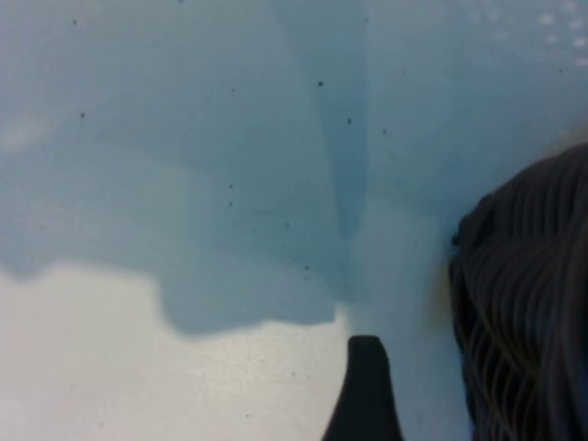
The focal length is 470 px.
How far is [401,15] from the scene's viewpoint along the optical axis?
4.74 inches
